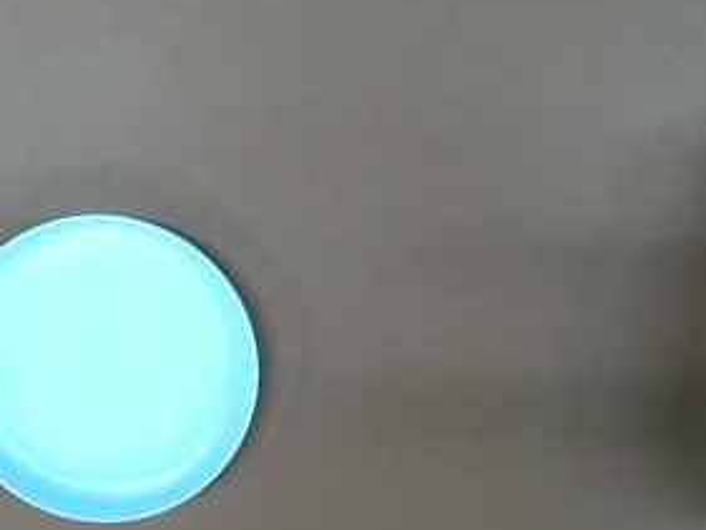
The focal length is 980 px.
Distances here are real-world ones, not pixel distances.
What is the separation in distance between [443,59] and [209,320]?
0.677 ft

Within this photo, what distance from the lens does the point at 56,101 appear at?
0.565 meters

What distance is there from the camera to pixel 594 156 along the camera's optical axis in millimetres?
590

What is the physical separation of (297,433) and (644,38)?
1.023 ft

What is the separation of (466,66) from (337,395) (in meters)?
0.210

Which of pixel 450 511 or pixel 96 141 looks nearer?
pixel 96 141

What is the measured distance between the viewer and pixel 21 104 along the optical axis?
56.4 cm

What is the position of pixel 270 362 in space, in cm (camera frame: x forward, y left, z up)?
(59.1, 5.1, -6.0)

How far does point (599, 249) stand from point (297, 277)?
0.182 m

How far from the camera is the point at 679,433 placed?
2.009ft

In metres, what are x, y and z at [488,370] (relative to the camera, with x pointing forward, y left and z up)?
(0.600, -0.082, -0.065)

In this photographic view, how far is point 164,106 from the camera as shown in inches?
22.44

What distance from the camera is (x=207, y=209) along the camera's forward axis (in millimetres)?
578

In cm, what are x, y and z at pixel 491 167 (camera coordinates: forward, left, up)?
(58.7, -8.1, 5.8)

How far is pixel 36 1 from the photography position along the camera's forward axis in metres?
0.558

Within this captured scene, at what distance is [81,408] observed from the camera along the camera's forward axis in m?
0.582

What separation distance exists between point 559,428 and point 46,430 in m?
0.315

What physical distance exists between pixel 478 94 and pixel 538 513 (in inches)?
10.28

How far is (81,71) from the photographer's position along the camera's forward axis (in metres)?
0.564
